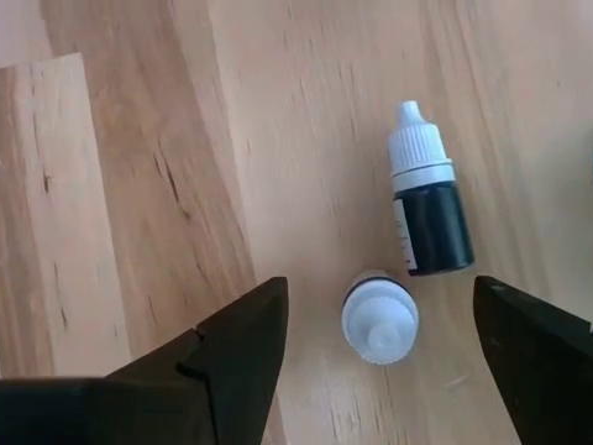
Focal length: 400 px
What is the two-direction offset between the gripper axis and the dark bottle at (431, 211), in inches? Reply in plain English.
Answer: Go 0.5in to the right and 0.9in up.
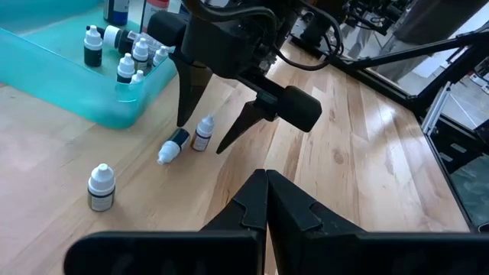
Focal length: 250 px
What is the two-direction offset between the gripper axis and the tray at (69, 84), in inches? Reply in plain English.
Answer: Go 7.0in to the left and 1.0in up.
